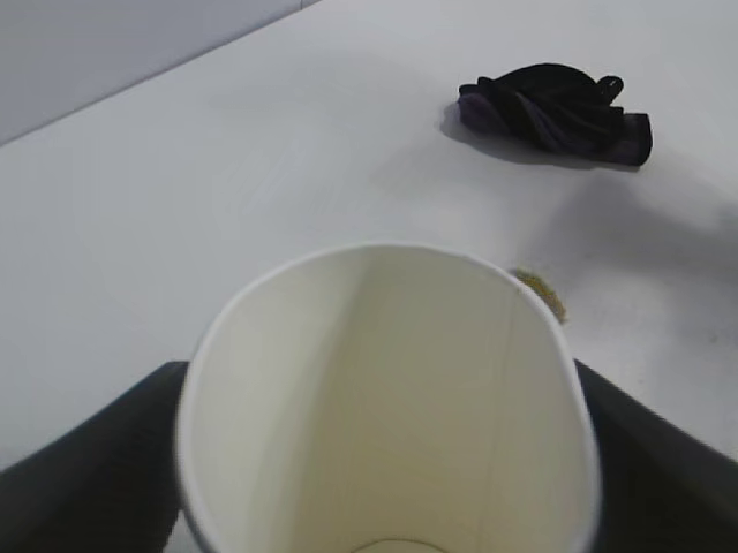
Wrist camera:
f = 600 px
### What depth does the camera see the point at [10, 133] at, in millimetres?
Somewhere near 344 mm.

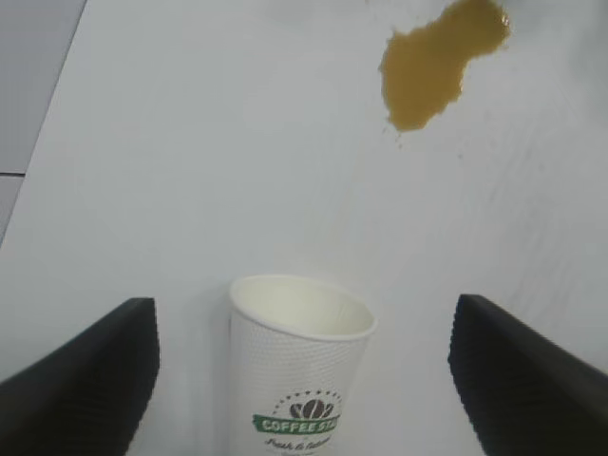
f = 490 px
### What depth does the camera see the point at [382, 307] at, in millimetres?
Somewhere near 351 mm.

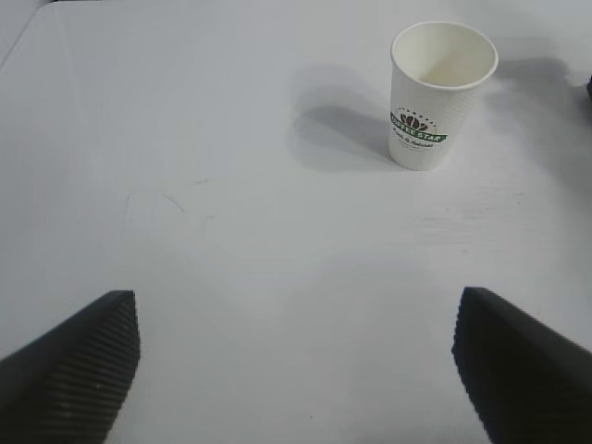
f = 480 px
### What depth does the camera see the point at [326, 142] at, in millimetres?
Somewhere near 506 mm.

